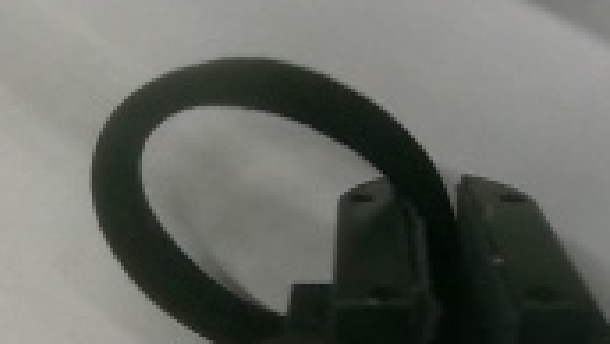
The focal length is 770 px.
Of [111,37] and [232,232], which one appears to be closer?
[232,232]

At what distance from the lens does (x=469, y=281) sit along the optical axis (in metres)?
0.086

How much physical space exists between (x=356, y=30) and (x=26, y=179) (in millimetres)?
63

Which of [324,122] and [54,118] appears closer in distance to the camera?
[324,122]

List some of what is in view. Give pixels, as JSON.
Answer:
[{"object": "black ring", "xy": [189, 136]}]

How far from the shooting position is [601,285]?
0.113 metres

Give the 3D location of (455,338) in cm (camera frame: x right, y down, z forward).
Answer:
(1.8, 2.0, 9.1)

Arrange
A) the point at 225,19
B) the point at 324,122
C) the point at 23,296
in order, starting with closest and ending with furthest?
the point at 324,122 < the point at 23,296 < the point at 225,19

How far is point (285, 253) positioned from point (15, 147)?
0.052 m

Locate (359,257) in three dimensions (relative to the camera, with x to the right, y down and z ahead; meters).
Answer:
(0.006, 0.009, 0.083)

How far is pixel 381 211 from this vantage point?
0.093 meters

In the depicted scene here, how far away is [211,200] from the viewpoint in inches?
5.00

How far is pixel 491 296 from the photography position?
7.9cm

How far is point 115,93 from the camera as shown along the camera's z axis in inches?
5.49

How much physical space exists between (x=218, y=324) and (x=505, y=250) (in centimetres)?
4.7

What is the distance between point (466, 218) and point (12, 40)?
97mm

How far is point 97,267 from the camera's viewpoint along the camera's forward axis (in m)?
0.124

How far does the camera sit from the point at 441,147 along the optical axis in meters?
0.127
